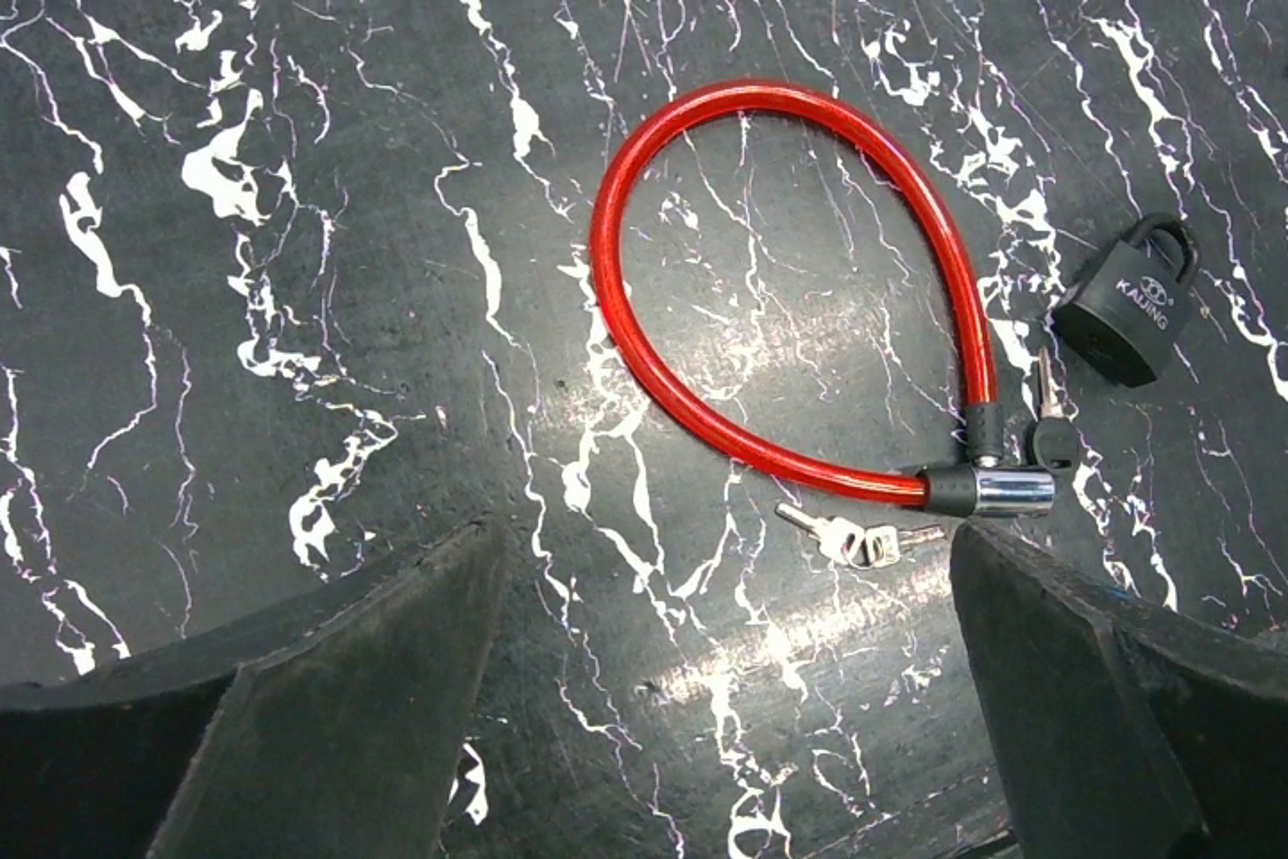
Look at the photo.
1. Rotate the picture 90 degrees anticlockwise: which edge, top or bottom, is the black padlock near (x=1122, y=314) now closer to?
Top.
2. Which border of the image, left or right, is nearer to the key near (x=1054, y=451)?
Right.
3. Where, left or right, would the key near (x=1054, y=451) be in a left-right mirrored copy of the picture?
Left.
